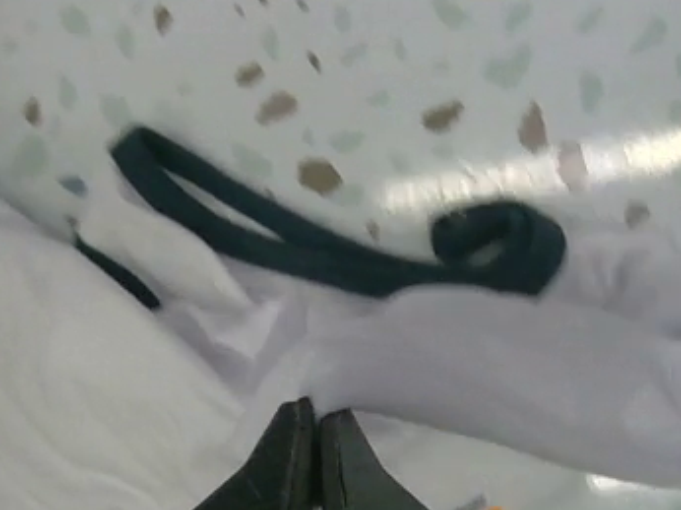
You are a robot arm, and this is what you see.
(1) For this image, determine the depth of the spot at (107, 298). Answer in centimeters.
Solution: approx. 35.4 cm
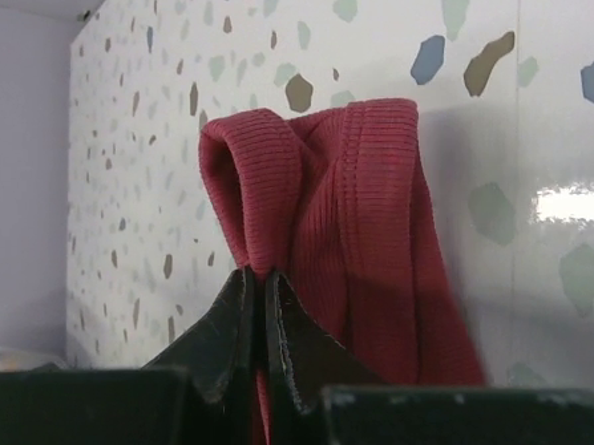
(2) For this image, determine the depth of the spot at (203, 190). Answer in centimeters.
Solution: approx. 30.4 cm
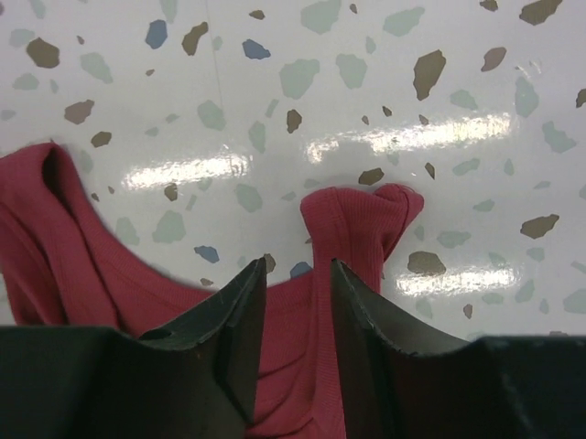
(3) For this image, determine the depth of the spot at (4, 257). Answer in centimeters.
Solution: approx. 21.9 cm
